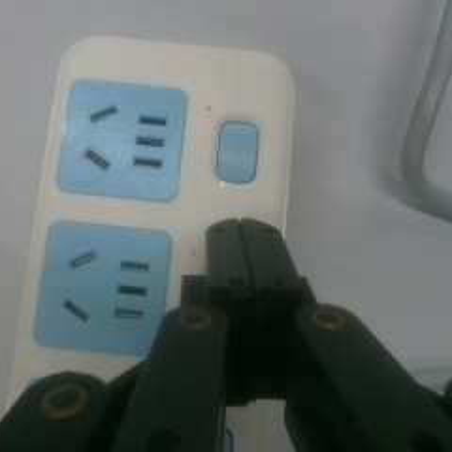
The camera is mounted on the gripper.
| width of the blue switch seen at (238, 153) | 1.1cm |
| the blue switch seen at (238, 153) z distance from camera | 11.8cm |
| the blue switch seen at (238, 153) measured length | 1.8cm |
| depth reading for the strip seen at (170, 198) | 11.5cm |
